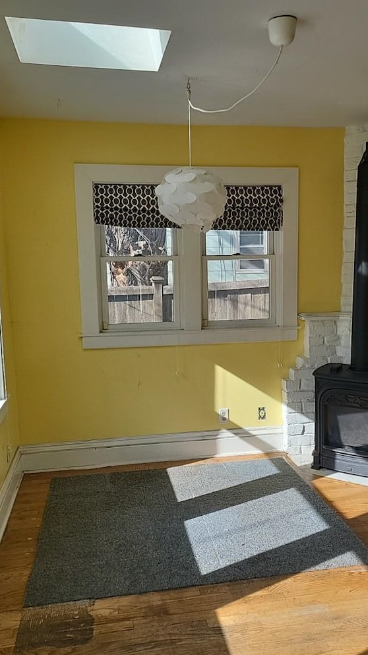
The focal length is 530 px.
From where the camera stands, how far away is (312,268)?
13.4ft

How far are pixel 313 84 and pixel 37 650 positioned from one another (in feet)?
10.0

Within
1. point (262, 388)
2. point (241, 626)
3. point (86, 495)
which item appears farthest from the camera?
point (262, 388)

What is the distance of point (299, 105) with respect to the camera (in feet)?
10.9

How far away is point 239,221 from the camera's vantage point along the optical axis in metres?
3.91

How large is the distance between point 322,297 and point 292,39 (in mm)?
2334

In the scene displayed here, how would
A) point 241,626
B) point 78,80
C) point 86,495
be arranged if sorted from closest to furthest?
point 241,626 < point 78,80 < point 86,495

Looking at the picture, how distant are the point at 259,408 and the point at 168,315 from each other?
103 centimetres

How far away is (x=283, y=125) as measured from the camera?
3.85 metres

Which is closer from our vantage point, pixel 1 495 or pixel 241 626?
pixel 241 626

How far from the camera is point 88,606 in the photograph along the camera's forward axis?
246cm

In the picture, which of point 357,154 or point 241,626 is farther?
point 357,154

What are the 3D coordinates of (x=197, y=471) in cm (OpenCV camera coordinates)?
(10, 104, 387)

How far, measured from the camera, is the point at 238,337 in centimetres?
404

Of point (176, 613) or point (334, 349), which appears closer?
point (176, 613)

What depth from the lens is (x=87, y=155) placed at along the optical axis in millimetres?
3711

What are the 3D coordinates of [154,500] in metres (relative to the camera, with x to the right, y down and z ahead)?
(-0.19, 1.11, 3.42)

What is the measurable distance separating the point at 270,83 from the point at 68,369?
2.35 metres

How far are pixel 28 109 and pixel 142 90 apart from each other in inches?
34.3

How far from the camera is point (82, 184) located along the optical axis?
3.71m

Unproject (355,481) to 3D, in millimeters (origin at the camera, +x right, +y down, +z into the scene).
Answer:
(1169, 1049, 3611)

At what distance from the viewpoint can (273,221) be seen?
397 cm

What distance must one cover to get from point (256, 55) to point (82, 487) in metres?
2.85
